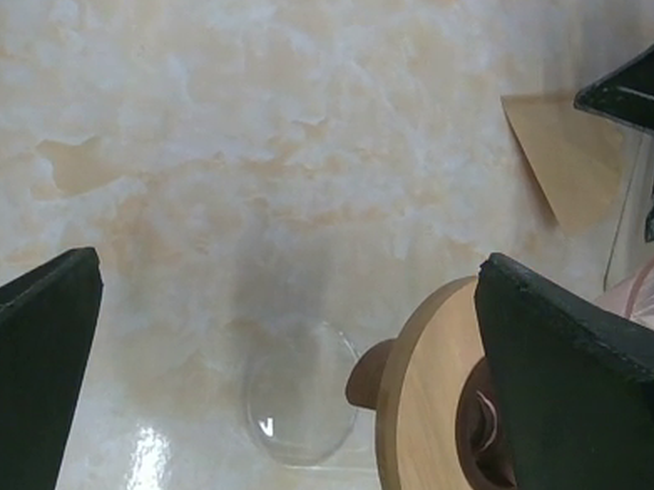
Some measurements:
1. Which is at less depth: the spot at (512, 34) or the spot at (203, 27)?
the spot at (203, 27)
2. Which is at less depth: the spot at (253, 216) or the spot at (537, 316)?
the spot at (537, 316)
3. Which is at less depth: the spot at (224, 24) or the spot at (397, 450)?
the spot at (397, 450)
4. Please report the distance between the lens and the spot at (71, 283). Give it in centimetres.
12.8 cm
